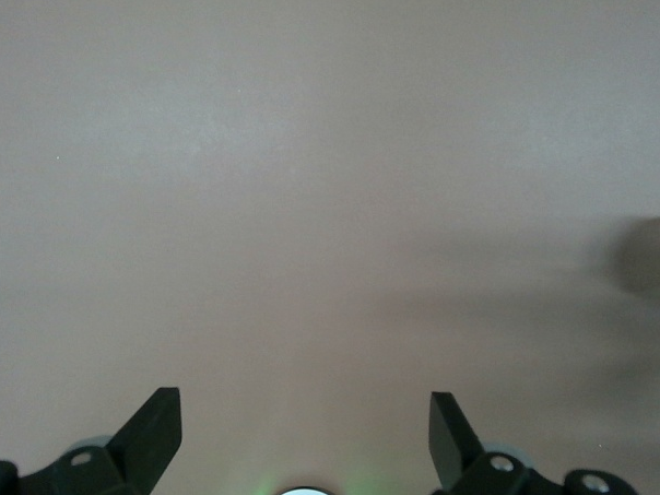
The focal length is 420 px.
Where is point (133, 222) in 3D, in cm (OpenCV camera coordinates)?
(-29.5, -3.8, 63.7)

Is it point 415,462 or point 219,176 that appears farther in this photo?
point 415,462

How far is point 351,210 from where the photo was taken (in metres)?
0.63

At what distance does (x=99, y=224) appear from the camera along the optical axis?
25.14 inches

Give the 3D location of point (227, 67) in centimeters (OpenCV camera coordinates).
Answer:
(-14.4, -25.4, 60.0)

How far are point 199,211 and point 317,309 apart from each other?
23.1 cm

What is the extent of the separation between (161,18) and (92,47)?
10.7 centimetres

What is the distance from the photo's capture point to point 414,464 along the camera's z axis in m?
0.69

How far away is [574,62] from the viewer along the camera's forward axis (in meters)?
0.59

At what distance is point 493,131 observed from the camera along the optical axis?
0.61 meters

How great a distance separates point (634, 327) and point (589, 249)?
0.15 m

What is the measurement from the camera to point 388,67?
59.5cm

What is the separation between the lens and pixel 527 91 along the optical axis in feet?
1.96

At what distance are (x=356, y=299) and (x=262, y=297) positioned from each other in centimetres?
14.4

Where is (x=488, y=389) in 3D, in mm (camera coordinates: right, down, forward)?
(254, 227, 667)

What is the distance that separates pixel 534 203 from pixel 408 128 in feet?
0.71

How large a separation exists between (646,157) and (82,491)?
0.75 meters

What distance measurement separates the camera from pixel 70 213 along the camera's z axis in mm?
637

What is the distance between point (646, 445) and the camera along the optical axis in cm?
67.3

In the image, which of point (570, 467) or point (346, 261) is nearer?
point (346, 261)
